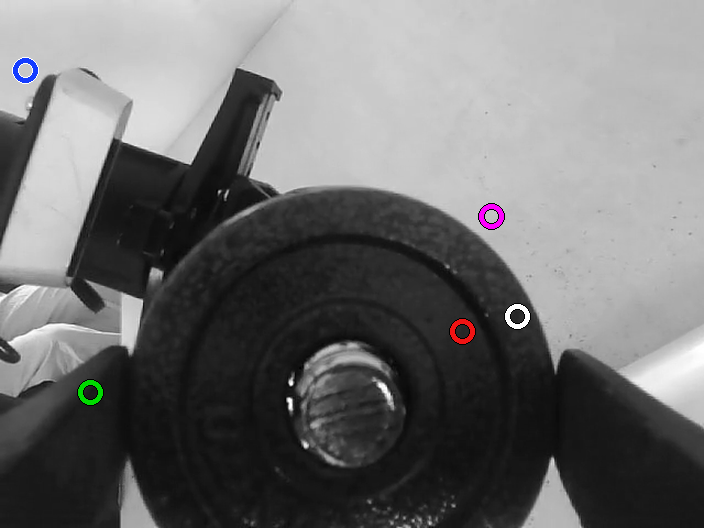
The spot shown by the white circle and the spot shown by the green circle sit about 7.4cm from each other.
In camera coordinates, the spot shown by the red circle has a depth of 9.9cm.
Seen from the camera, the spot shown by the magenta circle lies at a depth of 37.2cm.
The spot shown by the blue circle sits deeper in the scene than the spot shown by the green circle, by 65.2cm.
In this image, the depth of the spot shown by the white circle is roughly 10.0cm.
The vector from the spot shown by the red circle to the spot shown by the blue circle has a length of 82.5cm.
